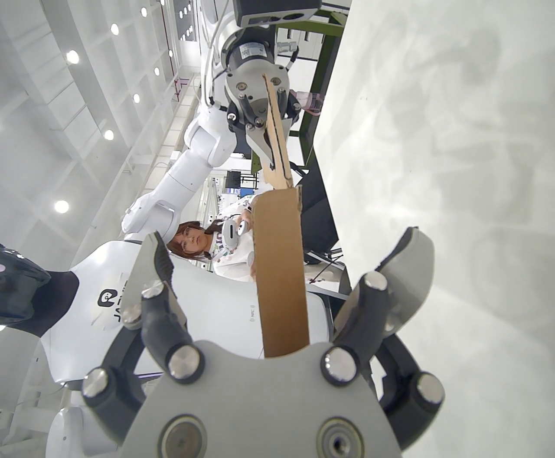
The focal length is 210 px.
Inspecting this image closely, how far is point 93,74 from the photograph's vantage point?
362.7 centimetres

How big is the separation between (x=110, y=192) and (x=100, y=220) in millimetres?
630

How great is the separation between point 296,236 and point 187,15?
7273 millimetres

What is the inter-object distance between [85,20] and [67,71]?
959 millimetres

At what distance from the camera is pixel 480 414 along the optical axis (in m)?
0.16

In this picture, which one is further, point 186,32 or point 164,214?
point 186,32

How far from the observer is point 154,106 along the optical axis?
5.38 m

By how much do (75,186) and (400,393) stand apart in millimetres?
5490

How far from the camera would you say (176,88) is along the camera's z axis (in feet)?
19.37

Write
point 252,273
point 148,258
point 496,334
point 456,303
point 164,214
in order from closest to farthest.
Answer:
point 148,258 → point 496,334 → point 456,303 → point 164,214 → point 252,273

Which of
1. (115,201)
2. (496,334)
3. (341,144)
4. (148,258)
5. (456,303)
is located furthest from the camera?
(115,201)

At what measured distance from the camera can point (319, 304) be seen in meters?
0.57

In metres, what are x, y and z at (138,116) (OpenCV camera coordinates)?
(-3.421, -2.431, 4.922)

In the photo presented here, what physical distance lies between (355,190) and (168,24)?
7181 millimetres

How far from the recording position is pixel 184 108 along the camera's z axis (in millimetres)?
6030

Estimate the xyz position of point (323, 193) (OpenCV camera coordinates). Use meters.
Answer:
(0.185, -0.088, 0.831)

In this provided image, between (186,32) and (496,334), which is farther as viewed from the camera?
(186,32)

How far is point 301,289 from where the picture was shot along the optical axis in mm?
98

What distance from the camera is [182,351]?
55 millimetres

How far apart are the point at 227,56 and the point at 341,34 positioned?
55.2 cm

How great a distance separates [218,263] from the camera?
1050 millimetres

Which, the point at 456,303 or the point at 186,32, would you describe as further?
the point at 186,32

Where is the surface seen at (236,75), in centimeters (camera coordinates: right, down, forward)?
(-4.5, -15.6, 22.6)
